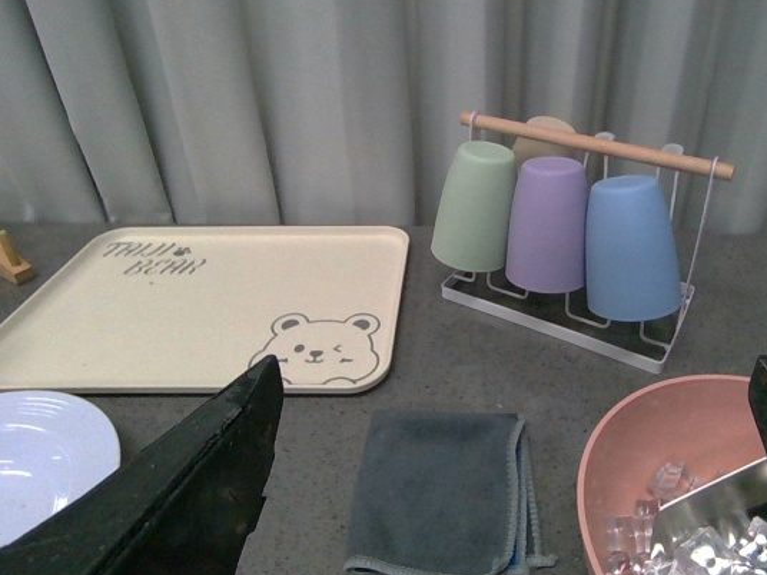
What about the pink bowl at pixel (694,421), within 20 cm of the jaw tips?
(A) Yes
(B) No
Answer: (B) No
